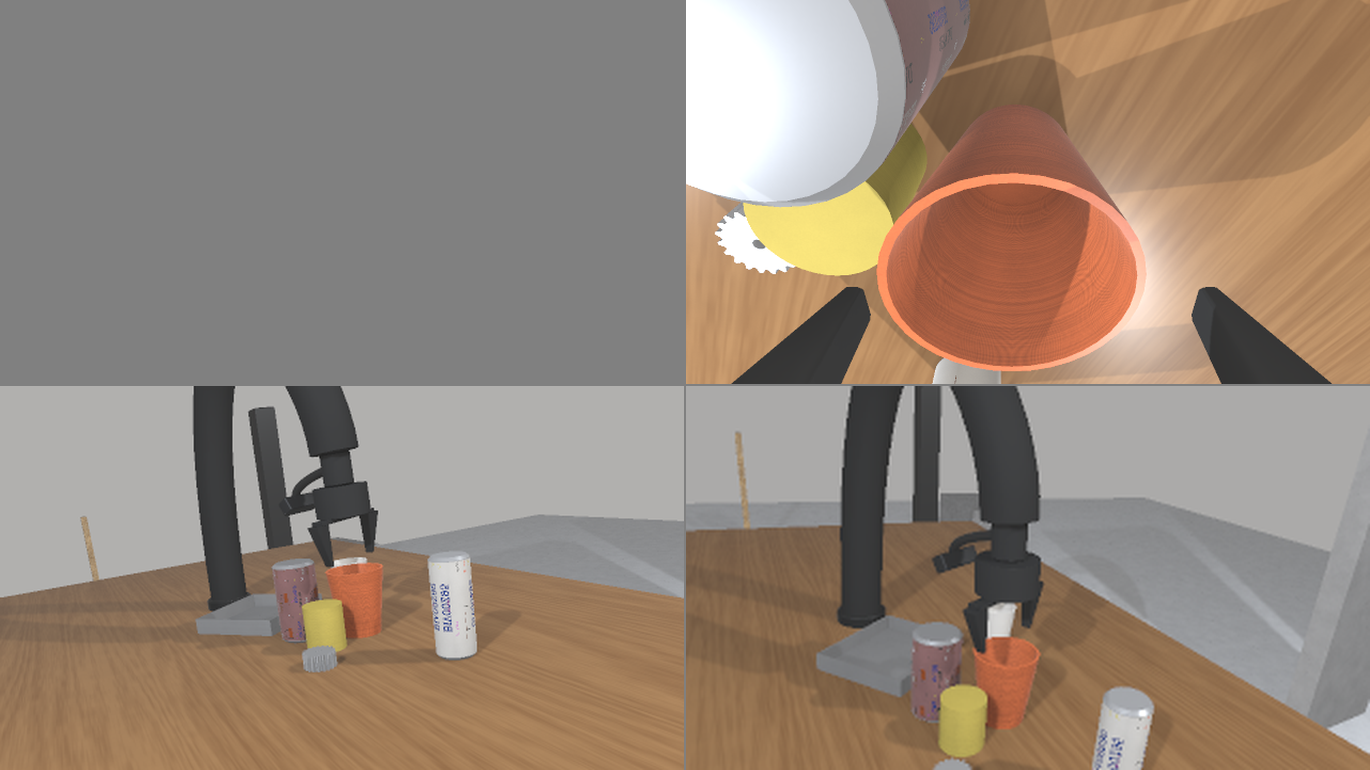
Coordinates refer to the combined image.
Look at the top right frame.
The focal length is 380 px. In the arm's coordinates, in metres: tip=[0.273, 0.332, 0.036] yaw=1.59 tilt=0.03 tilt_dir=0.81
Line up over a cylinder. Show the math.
Cylinder: pixel (847, 218)
Where the gripper would land: (1025, 146)
Gap right in the image ≈ -0.074 m
Gap up in the image ≈ -0.003 m
Image right, in the arm's axes = (cos(yaw), sin(yaw)) = (cos(1.59), sin(1.59)) = (-0.019, 1.000)
Image up, in the arm's axes = (-sin(yaw), cos(yaw)) = (-1.000, -0.019)
Move = gap right × image right + gap up × image up = -0.074 × (-0.019, 1.000) + (-0.003) × (-1.000, -0.019) = (0.004, -0.074) m
New position = tip + move = (0.273, 0.332) + (0.004, -0.074) = (0.277, 0.258) m
Length of the move = √(0.004² + (-0.074)²) = 0.074 m
Lined up already (within 0.02 m)? 0.074 ≥ 0.02, so no
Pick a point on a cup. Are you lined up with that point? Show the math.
Cup: pixel (1012, 250)
Where the gripper would land: (1025, 146)
Gap right in the image ≈ -0.008 m
Gap up in the image ≈ -0.042 m
Image right, in the arm's axes = (cos(yaw), sin(yaw)) = (cos(1.59), sin(1.59)) = (-0.019, 1.000)
Image up, in the arm's axes = (-sin(yaw), cos(yaw)) = (-1.000, -0.019)
Move = gap right × image right + gap up × image up = -0.008 × (-0.019, 1.000) + (-0.042) × (-1.000, -0.019) = (0.042, -0.007) m
New position = tip + move = (0.273, 0.332) + (0.042, -0.007) = (0.315, 0.325) m
Length of the move = √(0.042² + (-0.007)²) = 0.043 m
Lined up (within 0.02 m)? 0.043 ≥ 0.02, so no
